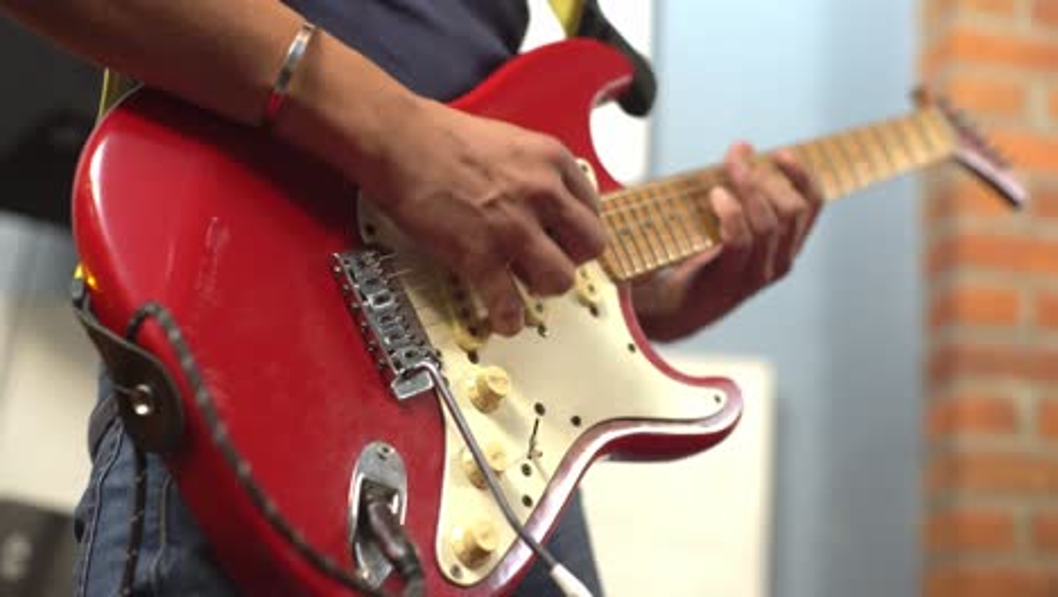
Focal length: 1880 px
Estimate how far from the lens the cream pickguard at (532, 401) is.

It's roughly 40.9 inches from the lens.

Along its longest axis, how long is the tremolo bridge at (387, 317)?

It comes to about 3.2 inches.

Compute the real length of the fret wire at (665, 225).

It comes to about 2.0 inches.

